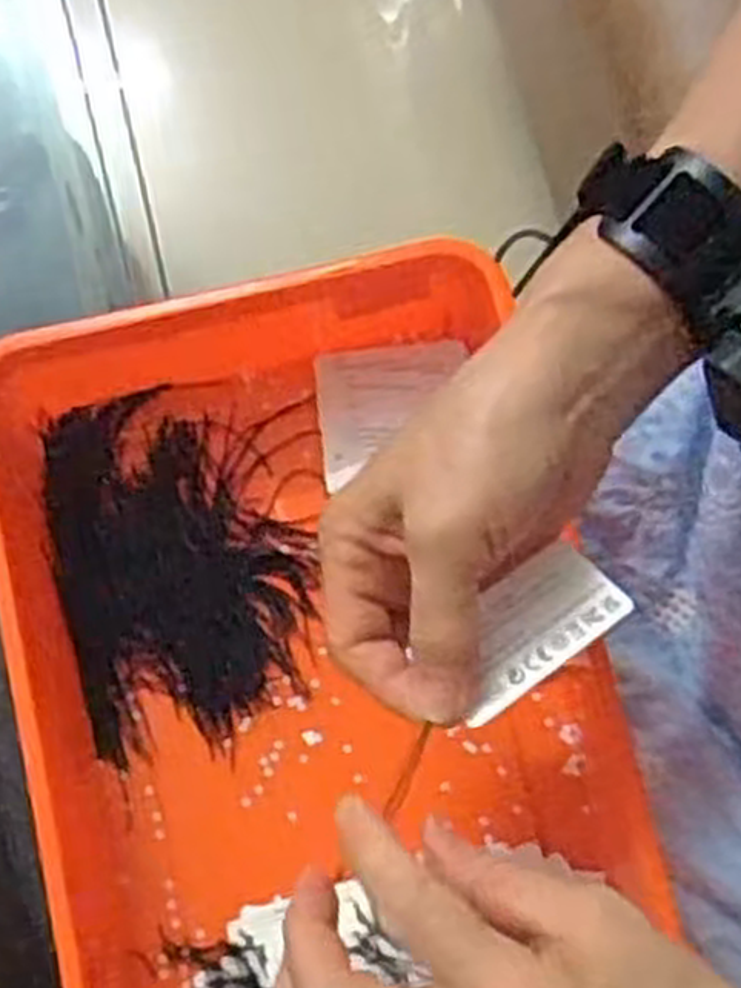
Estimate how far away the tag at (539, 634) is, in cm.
38.1
